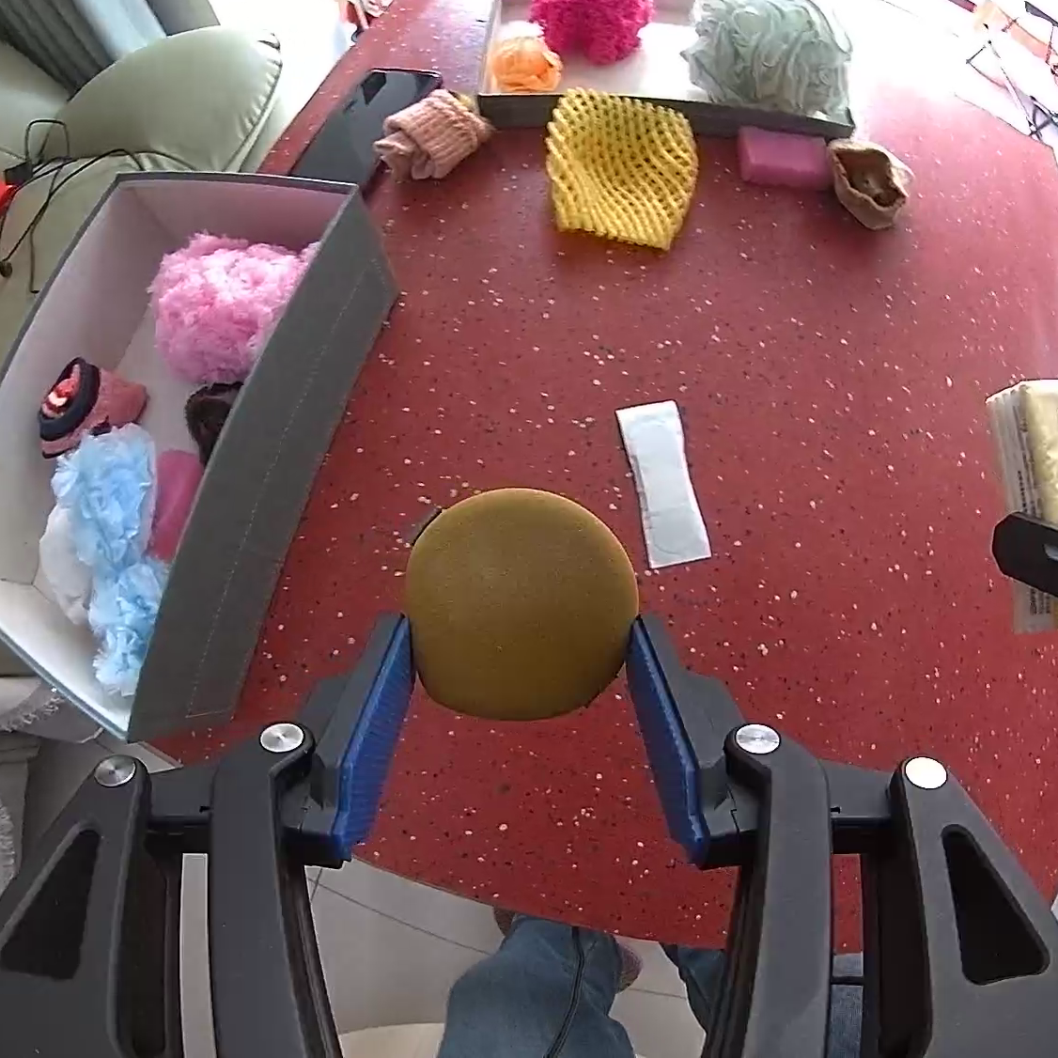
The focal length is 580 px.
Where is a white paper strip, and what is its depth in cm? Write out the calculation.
Location: (661, 485)
Edges: (646, 404), (681, 564)
Apparent span = √((681 − 646)² + (564 − 404)²) = 164 px
Physical span ≈ 8.9 cm
Distance from the camera = focal length × physical span ÷ apparent span = 580 × 8.9 ÷ 164 = 31.5 cm
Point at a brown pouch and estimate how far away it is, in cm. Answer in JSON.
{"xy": [871, 178], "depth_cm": 30.0}
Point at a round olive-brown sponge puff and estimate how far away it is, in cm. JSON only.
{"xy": [521, 599], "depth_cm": 11.2}
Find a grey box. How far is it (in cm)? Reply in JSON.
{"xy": [290, 437], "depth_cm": 27.1}
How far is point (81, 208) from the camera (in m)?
0.498
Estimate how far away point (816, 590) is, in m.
0.279
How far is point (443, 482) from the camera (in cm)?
30.9
